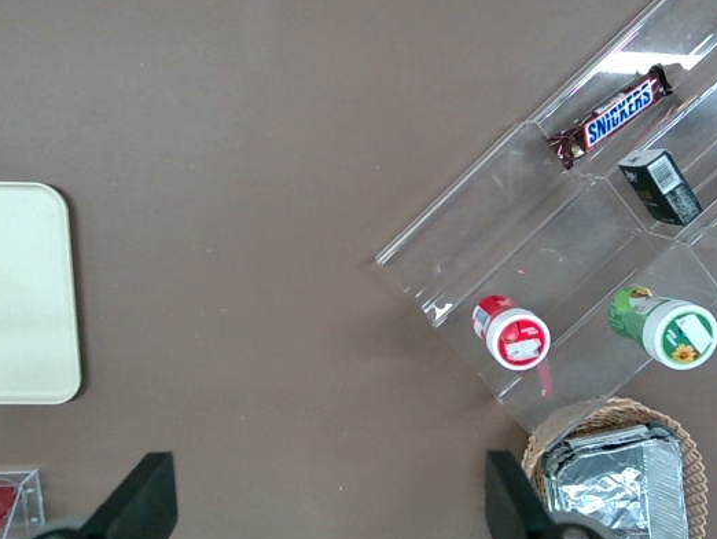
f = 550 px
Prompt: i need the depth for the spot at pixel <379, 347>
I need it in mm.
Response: About 638 millimetres.

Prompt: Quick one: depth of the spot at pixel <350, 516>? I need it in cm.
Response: It's about 67.7 centimetres away.

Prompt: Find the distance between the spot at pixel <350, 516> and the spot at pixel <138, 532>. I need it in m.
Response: About 0.611 metres.

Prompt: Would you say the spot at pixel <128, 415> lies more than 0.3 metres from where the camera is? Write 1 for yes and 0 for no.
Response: 1

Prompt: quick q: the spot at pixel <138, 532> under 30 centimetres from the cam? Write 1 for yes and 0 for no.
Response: 1

